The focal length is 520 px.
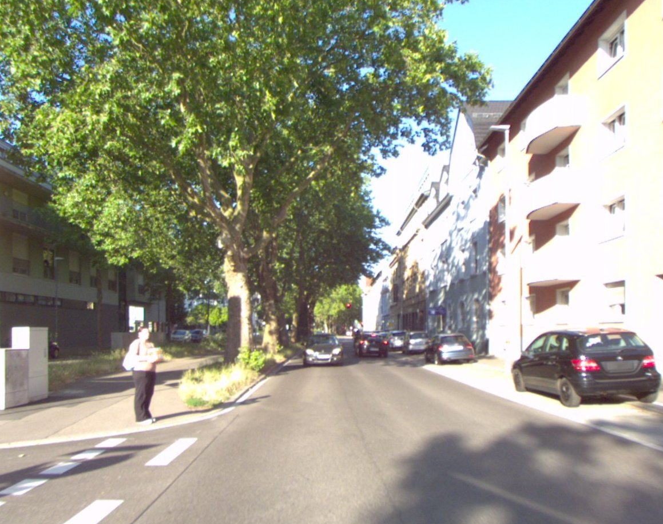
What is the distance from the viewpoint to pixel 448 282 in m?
41.5

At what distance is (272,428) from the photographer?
28.4 feet

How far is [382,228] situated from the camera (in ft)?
151

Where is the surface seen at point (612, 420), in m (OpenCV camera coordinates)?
(5.32, 3.04, 9.77)

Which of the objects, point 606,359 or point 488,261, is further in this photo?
point 488,261

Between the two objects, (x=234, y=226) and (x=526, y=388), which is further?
(x=234, y=226)

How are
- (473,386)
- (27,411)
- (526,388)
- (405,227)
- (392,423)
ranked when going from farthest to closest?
(405,227) > (473,386) > (526,388) > (27,411) > (392,423)

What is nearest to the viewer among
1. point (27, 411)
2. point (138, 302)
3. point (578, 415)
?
point (27, 411)

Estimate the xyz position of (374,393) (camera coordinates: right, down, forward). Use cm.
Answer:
(111, 350, 1344)

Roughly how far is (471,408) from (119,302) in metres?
46.4

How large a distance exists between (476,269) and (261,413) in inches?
1021

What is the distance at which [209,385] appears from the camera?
1373 centimetres

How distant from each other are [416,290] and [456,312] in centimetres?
1835

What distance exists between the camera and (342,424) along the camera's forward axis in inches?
356

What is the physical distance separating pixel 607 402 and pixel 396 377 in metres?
8.49

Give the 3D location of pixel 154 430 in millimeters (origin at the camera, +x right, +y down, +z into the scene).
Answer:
(-3057, 2886, 8486)

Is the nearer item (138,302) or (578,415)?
(578,415)

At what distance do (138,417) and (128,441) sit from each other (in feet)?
2.13

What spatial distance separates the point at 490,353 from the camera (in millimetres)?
29462

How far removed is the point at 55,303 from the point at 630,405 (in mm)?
38962

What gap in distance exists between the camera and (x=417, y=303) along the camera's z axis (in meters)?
54.9

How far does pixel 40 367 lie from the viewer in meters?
10.4

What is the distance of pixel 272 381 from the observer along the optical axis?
16842 millimetres
